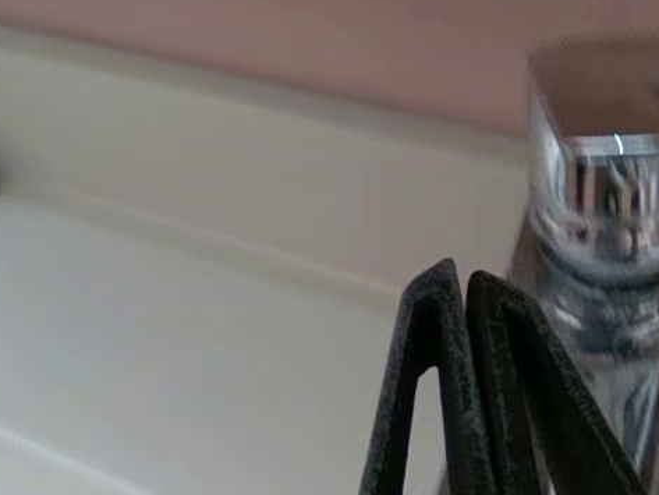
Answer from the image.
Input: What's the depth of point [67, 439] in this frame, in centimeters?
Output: Its depth is about 31.6 cm.
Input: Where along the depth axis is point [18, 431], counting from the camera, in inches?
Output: 12.7 in from the camera.
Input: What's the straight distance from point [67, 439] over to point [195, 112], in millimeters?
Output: Roughly 121 mm in a straight line.
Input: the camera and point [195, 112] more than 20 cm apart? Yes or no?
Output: Yes.
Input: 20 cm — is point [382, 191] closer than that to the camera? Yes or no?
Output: No.
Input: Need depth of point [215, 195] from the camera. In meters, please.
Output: Point [215, 195] sits about 0.334 m away.
